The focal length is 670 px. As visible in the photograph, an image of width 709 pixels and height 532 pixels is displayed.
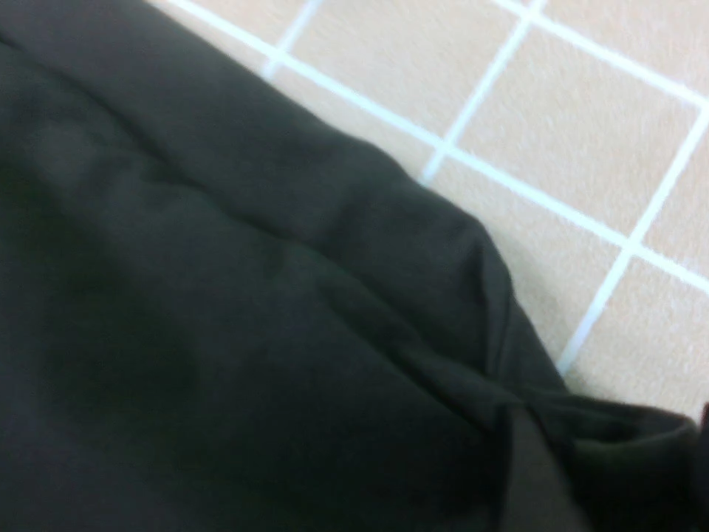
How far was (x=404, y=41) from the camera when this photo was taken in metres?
0.153

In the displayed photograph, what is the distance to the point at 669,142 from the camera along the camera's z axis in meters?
0.142

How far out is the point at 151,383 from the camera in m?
0.136

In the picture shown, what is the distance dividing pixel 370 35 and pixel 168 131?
0.165 feet

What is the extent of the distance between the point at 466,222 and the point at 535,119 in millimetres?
29

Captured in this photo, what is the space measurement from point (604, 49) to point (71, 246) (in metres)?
0.123

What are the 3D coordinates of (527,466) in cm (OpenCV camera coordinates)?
(2.3, 2.7, 8.9)

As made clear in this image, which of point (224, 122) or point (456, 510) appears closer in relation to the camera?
point (456, 510)

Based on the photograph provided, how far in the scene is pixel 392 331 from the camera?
13.3 cm

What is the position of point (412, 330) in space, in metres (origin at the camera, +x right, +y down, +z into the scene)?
(0.012, 0.013, 0.134)

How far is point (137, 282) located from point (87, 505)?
0.044 metres

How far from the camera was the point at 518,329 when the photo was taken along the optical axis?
5.15 inches

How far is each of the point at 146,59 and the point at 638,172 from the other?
0.110 m

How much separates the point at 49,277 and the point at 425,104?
88 millimetres

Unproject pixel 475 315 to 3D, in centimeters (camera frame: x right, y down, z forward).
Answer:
(2.4, 1.0, 13.3)

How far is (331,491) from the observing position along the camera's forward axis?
128mm

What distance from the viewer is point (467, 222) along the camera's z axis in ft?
0.451

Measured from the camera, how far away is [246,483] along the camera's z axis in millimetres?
129

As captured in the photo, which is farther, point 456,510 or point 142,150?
point 142,150

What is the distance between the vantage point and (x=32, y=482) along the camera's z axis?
133 mm
